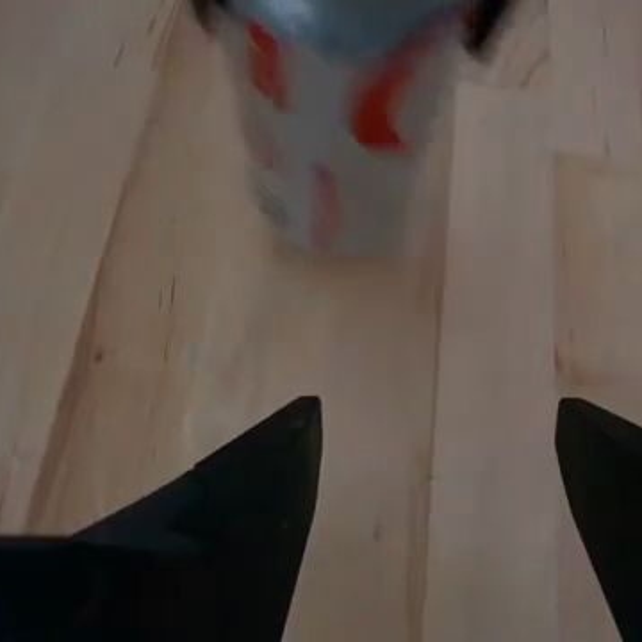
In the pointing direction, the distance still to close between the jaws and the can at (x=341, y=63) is 4.4 centimetres.
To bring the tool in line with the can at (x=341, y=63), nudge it left.
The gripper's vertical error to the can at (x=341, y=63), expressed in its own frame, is 6.7 centimetres up.
